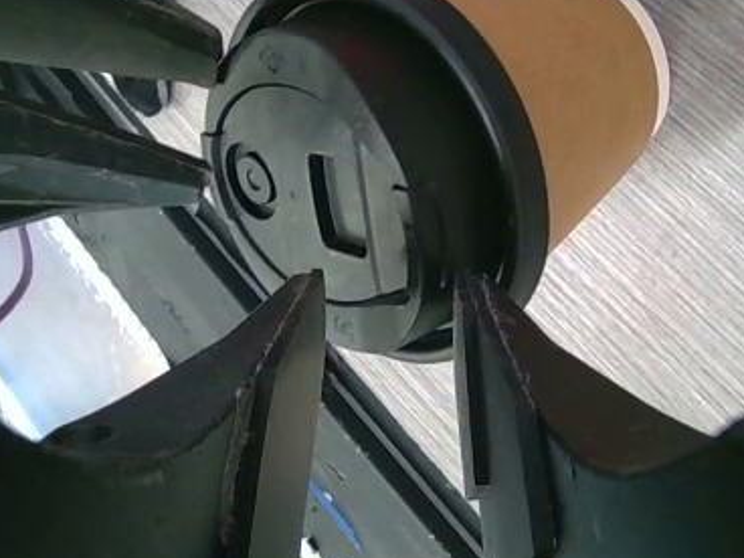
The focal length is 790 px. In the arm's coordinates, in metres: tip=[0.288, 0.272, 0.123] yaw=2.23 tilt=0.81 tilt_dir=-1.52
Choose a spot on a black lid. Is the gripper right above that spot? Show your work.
Black lid: at (377, 166)
Where the gripper would land: (396, 289)
Gap right in the image ≈ -0.004 m
Gap up in the image ≈ 0.024 m
Image right, in the arm's axes = (cos(yaw), sin(yaw)) = (cos(2.23), sin(2.23)) = (-0.612, 0.790)
Image up, in the arm's axes = (-sin(yaw), cos(yaw)) = (-0.790, -0.612)
Move = gap right × image right + gap up × image up = -0.004 × (-0.612, 0.790) + 0.024 × (-0.790, -0.612) = (-0.017, -0.018) m
Goal = tip + move = (0.288, 0.272) + (-0.017, -0.018) = (0.271, 0.254) m
Distance to move = √((-0.017)² + (-0.018)²) = 0.025 m
Lined up (within 0.02 m)? 0.025 ≥ 0.02, so no
